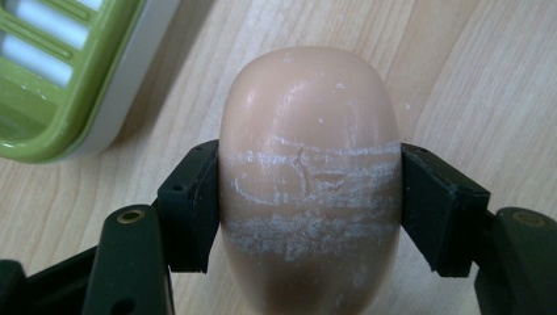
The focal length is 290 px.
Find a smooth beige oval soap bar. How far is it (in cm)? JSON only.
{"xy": [310, 180], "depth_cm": 6.8}
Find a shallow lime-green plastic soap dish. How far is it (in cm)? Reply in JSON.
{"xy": [68, 57], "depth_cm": 12.0}
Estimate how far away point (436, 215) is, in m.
0.067
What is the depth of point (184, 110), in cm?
12.7
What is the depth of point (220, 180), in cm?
7.9
